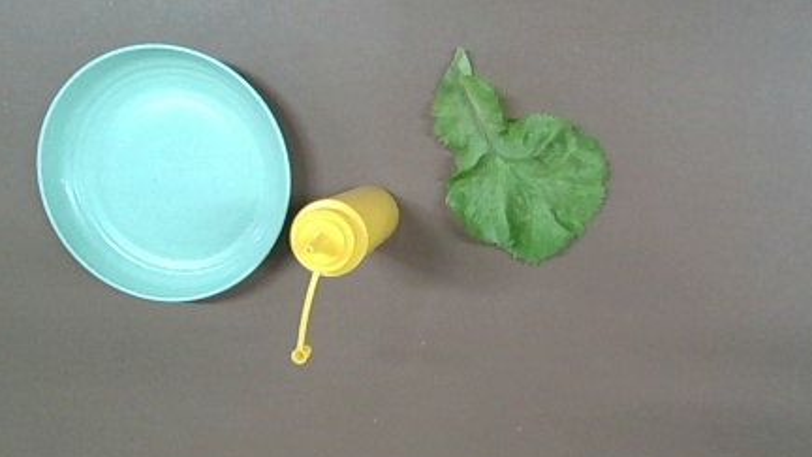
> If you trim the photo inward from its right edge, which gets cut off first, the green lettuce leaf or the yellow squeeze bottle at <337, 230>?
The green lettuce leaf.
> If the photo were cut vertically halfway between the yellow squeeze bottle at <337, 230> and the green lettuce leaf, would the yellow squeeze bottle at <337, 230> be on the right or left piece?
Left.
